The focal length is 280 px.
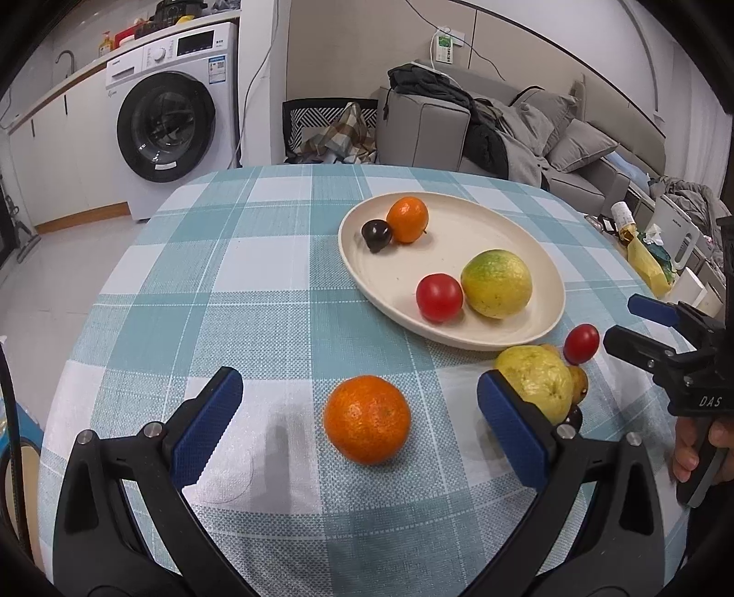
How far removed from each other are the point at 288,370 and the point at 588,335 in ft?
0.683

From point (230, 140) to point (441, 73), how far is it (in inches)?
33.00

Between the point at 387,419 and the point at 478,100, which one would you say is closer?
the point at 387,419

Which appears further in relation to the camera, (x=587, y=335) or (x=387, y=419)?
(x=587, y=335)

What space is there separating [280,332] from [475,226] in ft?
0.747

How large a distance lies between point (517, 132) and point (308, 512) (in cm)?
137.8

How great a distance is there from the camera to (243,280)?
20.7 centimetres

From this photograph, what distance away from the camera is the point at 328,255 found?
0.782 ft

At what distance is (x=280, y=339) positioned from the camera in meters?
0.172

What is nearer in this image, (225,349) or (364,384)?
(364,384)

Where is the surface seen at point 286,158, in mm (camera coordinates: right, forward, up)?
(-411, 1436, 725)

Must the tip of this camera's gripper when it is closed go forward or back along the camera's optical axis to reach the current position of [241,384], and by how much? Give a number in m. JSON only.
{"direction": "back", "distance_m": 0.021}

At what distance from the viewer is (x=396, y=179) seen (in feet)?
1.239

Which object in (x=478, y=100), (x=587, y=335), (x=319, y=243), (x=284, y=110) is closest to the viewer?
(x=587, y=335)

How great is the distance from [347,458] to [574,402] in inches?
5.50

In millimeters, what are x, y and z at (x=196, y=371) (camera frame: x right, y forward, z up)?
(-99, 146, -51)

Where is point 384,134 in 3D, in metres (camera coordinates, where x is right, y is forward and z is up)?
(0.124, 1.220, 0.741)

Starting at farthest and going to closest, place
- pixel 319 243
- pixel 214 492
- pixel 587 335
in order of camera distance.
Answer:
pixel 319 243, pixel 587 335, pixel 214 492

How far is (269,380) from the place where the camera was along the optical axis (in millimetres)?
150

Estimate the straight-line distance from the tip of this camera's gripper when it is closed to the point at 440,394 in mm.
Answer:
59

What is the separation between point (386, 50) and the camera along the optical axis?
3.683ft

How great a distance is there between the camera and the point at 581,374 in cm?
13.0

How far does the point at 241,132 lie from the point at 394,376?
1.133 meters

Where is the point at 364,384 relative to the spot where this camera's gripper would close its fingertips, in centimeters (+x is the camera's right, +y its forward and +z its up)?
(0.3, -1.3, -0.7)

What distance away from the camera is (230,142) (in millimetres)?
924

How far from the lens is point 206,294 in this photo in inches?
7.56

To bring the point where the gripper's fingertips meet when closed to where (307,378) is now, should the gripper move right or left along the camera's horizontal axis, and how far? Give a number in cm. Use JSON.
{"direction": "left", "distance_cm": 2.9}
